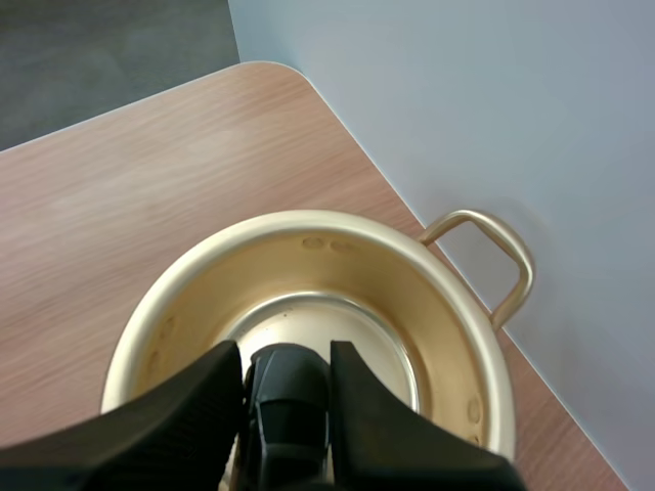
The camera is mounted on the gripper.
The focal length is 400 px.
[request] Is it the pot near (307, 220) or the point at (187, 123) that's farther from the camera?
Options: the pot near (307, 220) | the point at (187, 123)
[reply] the point at (187, 123)
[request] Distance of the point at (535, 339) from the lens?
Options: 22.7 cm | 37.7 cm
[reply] 22.7 cm
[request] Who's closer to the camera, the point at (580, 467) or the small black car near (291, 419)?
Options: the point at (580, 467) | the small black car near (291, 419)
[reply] the small black car near (291, 419)
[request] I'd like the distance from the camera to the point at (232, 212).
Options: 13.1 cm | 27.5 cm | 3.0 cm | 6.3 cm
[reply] 27.5 cm
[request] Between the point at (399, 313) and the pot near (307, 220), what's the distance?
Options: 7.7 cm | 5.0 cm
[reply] 7.7 cm
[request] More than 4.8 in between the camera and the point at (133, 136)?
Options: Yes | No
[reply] Yes
